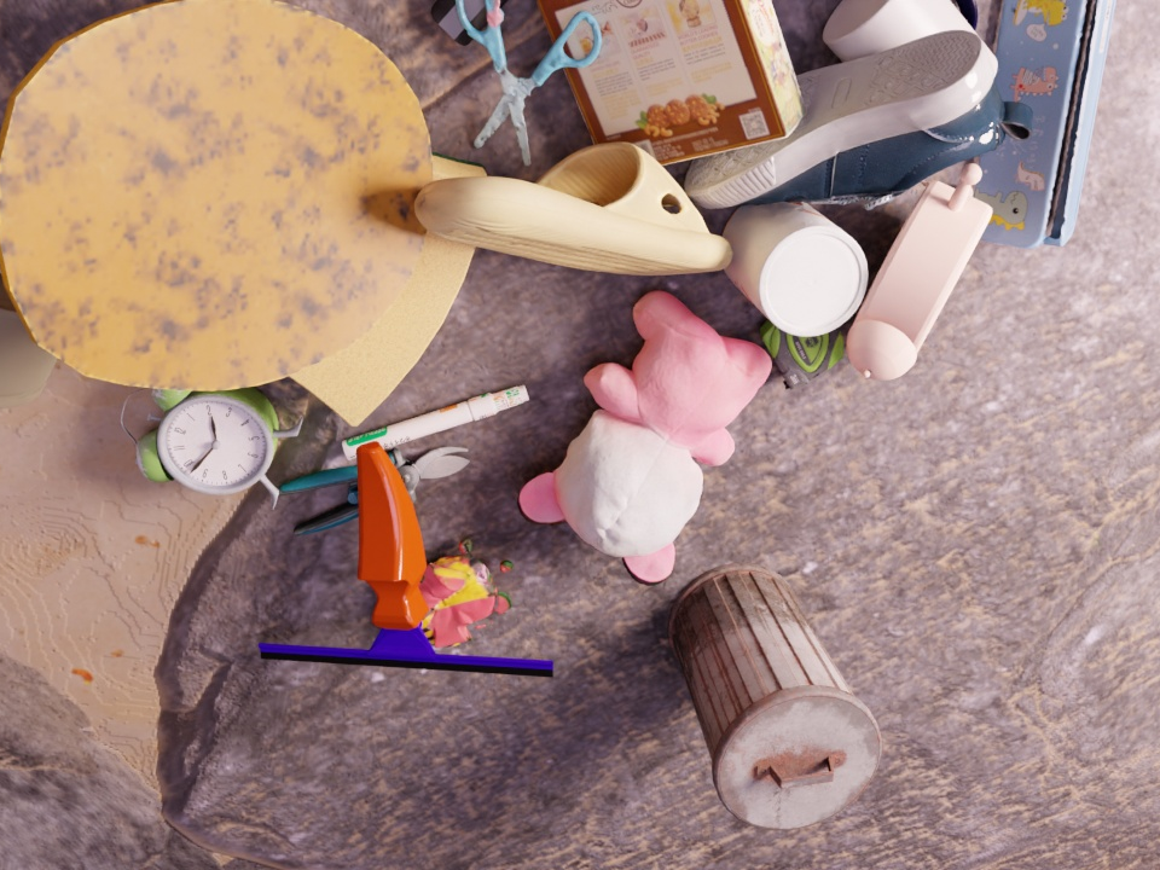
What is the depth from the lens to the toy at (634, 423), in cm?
86.2
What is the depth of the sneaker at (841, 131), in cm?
76.3
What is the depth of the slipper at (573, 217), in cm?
73.2
